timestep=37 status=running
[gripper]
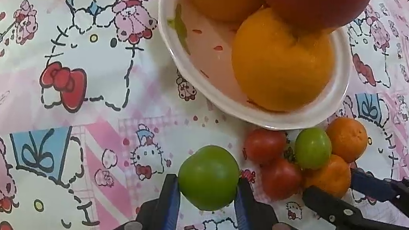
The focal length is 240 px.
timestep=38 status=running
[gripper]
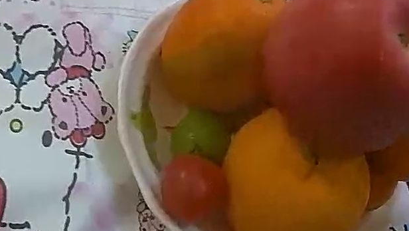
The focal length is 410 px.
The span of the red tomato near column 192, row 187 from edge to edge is 3 cm.
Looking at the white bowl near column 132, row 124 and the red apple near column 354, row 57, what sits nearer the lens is the red apple.
